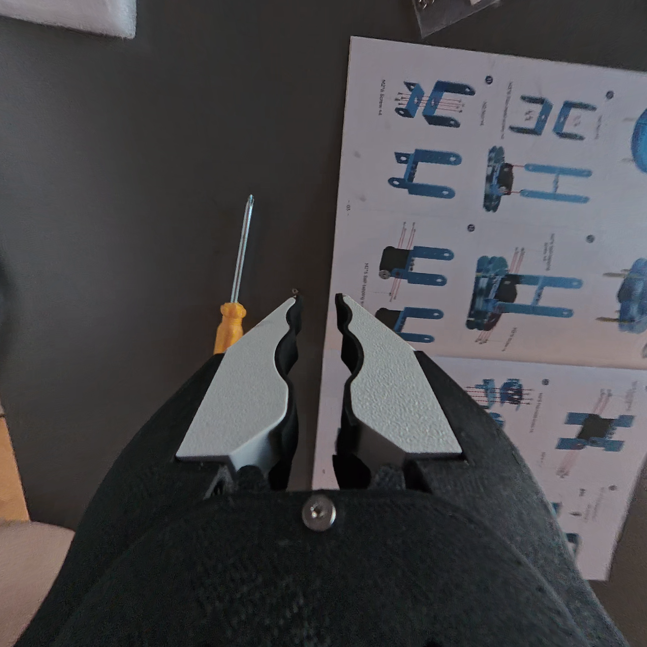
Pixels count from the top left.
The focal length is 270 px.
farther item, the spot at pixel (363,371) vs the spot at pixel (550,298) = The spot at pixel (550,298)
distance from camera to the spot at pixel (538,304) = 195 mm
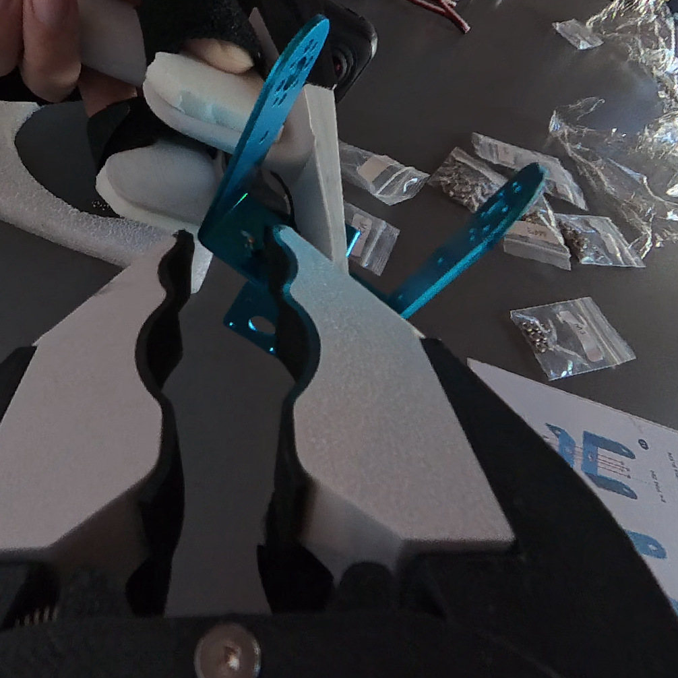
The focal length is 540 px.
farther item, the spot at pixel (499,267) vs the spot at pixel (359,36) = The spot at pixel (499,267)
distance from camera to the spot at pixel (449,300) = 293 mm
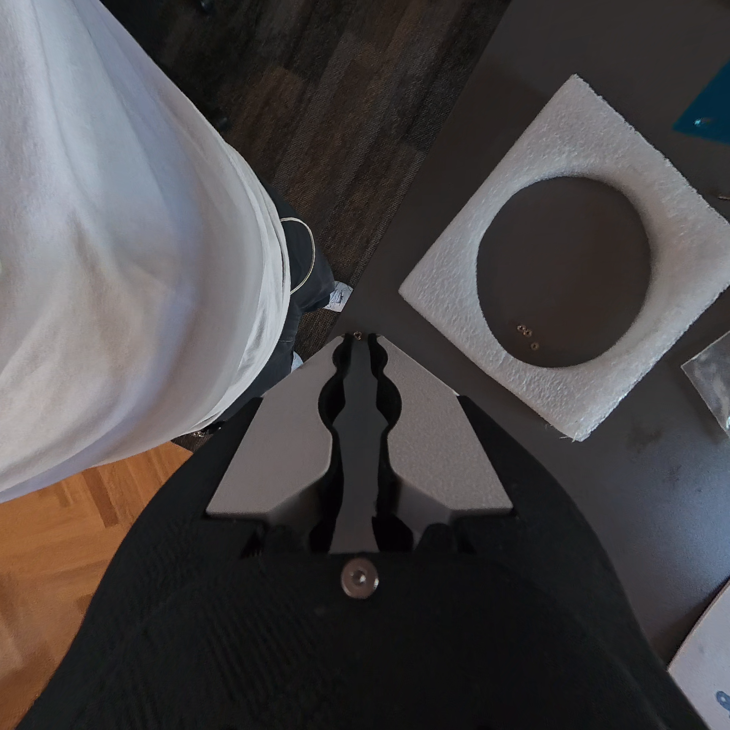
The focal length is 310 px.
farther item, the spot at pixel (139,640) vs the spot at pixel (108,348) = The spot at pixel (108,348)
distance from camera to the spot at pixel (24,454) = 132 mm
